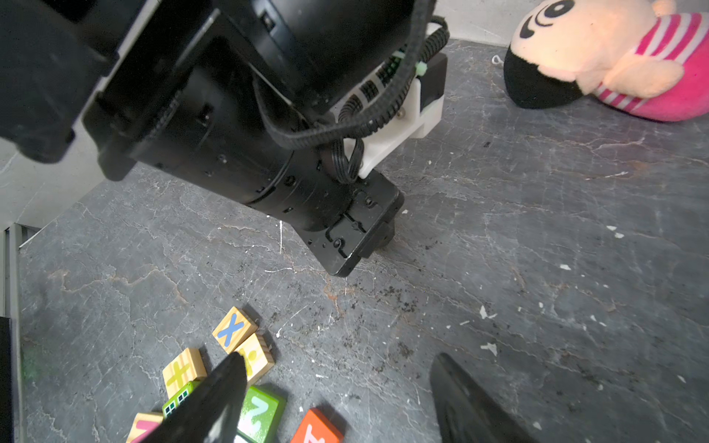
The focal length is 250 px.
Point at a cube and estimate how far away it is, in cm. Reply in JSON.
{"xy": [237, 326], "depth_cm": 23.2}
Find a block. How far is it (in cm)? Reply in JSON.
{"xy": [185, 370], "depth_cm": 22.4}
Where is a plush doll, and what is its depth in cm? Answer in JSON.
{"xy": [626, 51], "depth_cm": 21.9}
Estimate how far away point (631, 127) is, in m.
0.247
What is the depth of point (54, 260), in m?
0.374
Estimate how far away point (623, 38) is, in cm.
21.6
